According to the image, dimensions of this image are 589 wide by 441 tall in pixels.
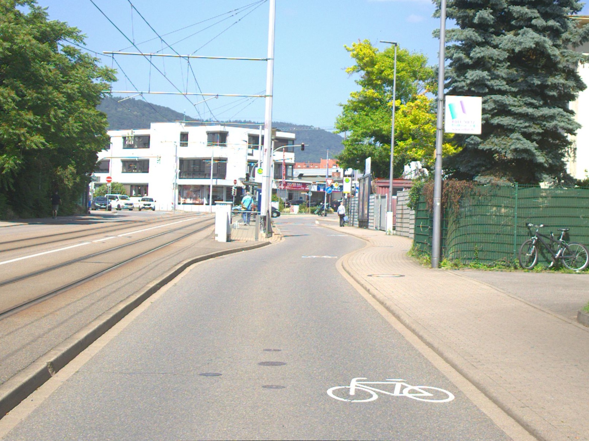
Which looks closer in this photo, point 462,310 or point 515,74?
point 462,310

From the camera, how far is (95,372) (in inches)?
440

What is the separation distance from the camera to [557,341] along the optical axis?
13.6m

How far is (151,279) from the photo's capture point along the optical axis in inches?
870

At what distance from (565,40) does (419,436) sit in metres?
27.8

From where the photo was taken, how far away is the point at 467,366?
11525mm

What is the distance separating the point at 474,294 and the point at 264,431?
12.1 m

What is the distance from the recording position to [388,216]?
72403 millimetres

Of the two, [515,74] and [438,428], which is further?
[515,74]

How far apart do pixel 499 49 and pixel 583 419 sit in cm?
2648

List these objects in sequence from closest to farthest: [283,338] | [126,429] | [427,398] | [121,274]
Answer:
[126,429]
[427,398]
[283,338]
[121,274]

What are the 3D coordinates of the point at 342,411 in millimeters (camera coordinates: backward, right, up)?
(-9365, 358, -1407)

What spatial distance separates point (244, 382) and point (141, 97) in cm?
4327

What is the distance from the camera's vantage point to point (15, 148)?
221 ft

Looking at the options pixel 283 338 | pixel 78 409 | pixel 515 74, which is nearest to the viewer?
pixel 78 409

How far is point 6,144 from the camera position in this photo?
213ft

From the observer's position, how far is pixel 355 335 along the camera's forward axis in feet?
47.5

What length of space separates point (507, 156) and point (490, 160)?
58 centimetres

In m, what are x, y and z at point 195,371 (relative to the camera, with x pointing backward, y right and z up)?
(-11.24, -0.88, -1.34)

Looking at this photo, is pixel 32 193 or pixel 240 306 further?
pixel 32 193

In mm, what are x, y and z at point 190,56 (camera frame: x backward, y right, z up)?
(-52888, -4380, 6872)

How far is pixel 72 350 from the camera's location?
11794mm

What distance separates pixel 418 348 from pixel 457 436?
16.3ft
